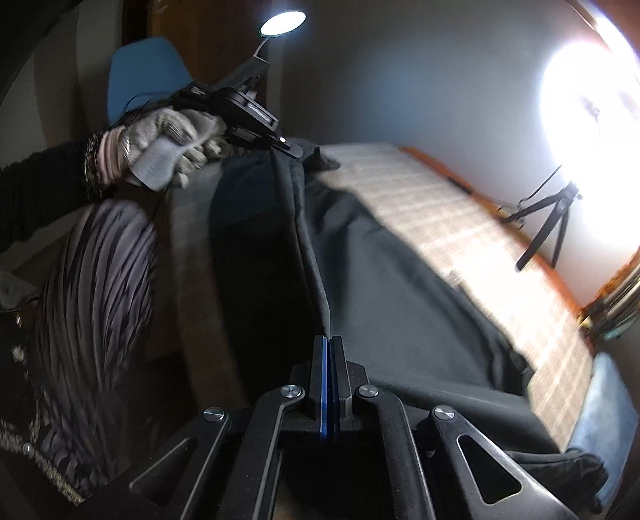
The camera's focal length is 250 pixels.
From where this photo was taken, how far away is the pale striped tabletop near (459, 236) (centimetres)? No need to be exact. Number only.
35
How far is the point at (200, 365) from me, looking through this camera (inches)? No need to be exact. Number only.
8
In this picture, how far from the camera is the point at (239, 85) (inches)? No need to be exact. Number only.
8
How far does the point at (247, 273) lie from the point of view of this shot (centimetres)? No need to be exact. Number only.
27
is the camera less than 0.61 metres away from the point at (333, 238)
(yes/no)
yes
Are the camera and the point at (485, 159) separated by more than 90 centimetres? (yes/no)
no
